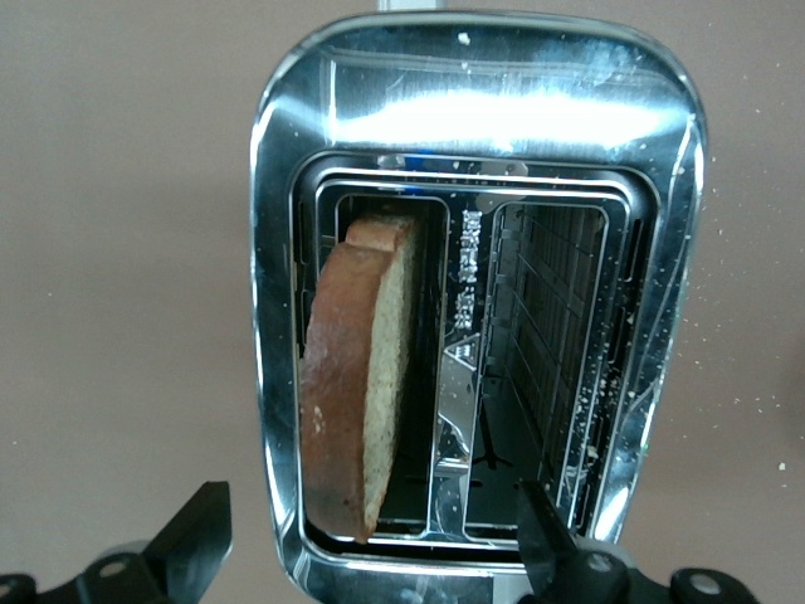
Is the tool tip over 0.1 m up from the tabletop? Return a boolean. True
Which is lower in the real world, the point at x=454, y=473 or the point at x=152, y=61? point at x=152, y=61
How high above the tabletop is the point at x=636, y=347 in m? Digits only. 0.181
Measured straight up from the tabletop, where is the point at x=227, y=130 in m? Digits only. 0.000
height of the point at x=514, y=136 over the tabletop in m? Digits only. 0.183
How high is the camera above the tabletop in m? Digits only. 0.340
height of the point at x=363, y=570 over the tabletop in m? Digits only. 0.182
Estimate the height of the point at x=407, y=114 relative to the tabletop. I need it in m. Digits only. 0.183
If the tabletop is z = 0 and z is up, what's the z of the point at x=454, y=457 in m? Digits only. 0.180
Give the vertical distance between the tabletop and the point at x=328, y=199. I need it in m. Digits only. 0.181
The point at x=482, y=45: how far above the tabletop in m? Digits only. 0.181
